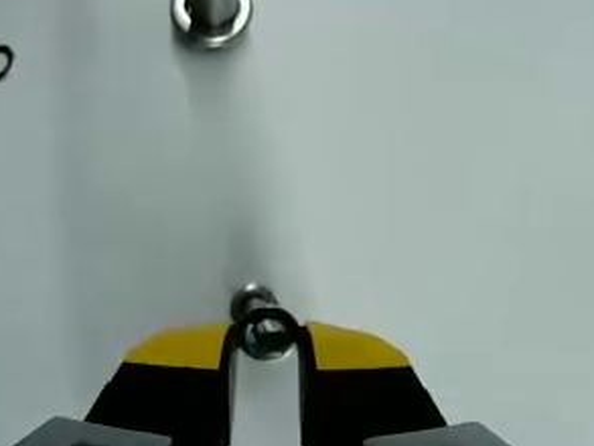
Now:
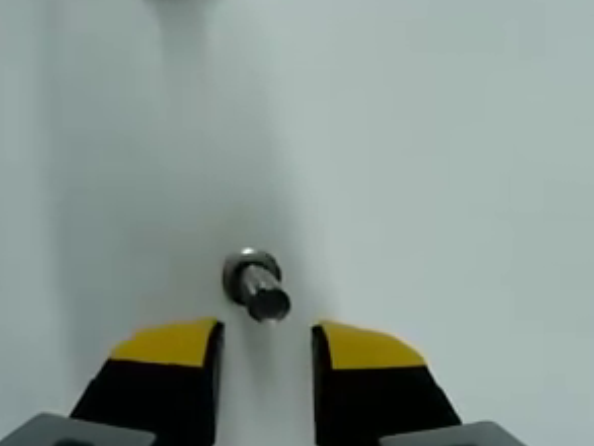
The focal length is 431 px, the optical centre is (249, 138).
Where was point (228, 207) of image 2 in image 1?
[238, 249]
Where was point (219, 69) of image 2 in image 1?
[239, 129]
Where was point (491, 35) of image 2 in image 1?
[481, 107]
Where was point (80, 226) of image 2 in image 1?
[110, 255]
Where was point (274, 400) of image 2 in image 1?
[264, 409]
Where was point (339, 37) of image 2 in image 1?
[345, 106]
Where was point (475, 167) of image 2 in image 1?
[451, 226]
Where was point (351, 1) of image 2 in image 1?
[359, 72]
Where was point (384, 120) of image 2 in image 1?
[376, 183]
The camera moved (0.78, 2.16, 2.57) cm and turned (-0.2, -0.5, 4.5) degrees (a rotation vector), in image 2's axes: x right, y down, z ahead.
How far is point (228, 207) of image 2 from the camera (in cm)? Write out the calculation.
Same point in image 1: (238, 249)
Lens distortion: small
Without the rotation = (238, 249) rotated by (0.2, 0.5, -4.5) degrees = (250, 248)
Disparity in y = 248 - 207 = 41 px
Pixels from centre = 248 - 138 = 110 px
Depth = (focal length * move down - pixels from centre * move ahead) / disparity = (431 * 2.16 - 110 * 2.57) / 41 = (930.96 - 282.7) / 41 = 648.26 / 41 = 15.8 cm
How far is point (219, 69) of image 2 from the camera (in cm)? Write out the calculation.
Same point in image 1: (239, 129)
Lens distortion: small
Without the rotation = (239, 129) rotated by (0.2, 0.5, -4.5) degrees = (242, 128)
Disparity in y = 128 - 69 = 59 px
Pixels from centre = 128 - 138 = -10 px
Depth = (focal length * move down - pixels from centre * move ahead) / disparity = (431 * 2.16 - (-10) * 2.57) / 59 = (930.96 - (-25.7)) / 59 = 956.66 / 59 = 16.2 cm
